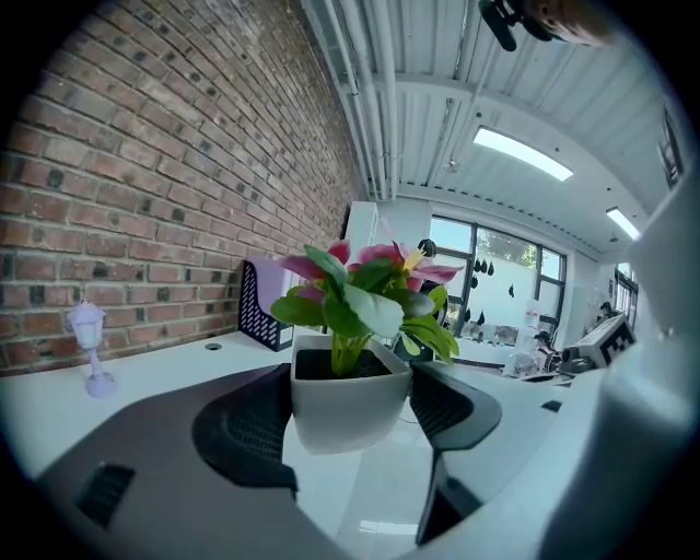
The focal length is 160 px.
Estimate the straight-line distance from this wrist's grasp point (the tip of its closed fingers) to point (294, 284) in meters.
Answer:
0.529

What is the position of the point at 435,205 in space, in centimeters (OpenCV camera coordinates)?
(152.8, -133.9, 257.6)

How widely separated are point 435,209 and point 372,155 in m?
1.538

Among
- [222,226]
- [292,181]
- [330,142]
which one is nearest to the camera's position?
[222,226]

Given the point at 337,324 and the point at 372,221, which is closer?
the point at 337,324

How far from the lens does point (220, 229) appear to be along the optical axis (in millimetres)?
494

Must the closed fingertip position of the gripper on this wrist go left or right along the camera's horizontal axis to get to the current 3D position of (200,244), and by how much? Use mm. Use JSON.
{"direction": "left", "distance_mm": 501}

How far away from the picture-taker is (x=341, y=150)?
1.299 meters

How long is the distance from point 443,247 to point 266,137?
3.006 m

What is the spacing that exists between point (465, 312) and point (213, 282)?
3.412 m

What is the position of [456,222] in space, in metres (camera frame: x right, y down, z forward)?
(2.006, -1.088, 2.680)

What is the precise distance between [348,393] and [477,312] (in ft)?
11.418

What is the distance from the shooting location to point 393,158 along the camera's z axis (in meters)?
1.592

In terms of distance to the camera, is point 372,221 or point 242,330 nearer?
point 242,330

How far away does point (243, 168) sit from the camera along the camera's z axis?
507 millimetres

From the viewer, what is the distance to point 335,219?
153.4 centimetres

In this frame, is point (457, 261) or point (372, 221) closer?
point (372, 221)

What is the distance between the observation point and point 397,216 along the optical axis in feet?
8.861

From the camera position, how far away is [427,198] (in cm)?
252.3

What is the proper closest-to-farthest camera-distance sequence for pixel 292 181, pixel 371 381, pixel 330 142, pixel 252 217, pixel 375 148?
pixel 371 381 < pixel 252 217 < pixel 292 181 < pixel 330 142 < pixel 375 148

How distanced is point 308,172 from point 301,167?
0.089 meters

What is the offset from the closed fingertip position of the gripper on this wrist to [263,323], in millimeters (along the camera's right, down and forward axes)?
(-335, 109, 465)

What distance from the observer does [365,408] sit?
0.271 ft

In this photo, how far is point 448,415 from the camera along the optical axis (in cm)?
6.3

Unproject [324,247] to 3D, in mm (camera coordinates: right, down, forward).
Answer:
(-220, -289, 1421)

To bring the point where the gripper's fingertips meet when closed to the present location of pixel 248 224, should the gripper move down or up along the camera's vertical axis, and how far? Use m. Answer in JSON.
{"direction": "up", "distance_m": 0.291}

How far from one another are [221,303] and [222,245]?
226 mm
